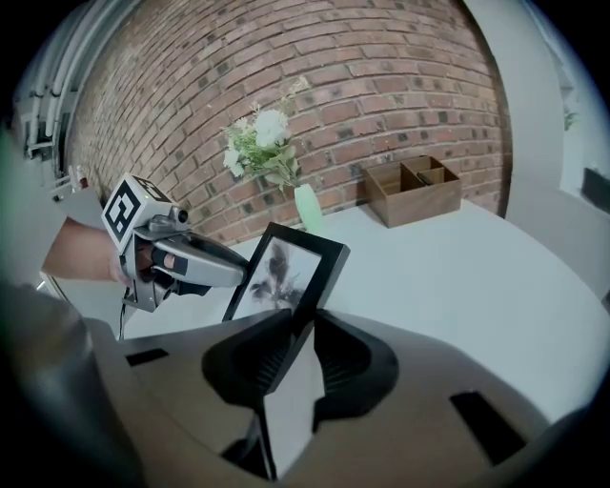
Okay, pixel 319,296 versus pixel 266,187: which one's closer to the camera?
pixel 319,296
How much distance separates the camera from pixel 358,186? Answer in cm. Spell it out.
forty-two centimetres
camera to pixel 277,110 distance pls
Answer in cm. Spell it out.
thirty-two centimetres
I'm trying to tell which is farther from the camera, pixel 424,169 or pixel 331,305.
pixel 424,169
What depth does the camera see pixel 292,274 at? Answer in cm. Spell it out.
thirteen centimetres
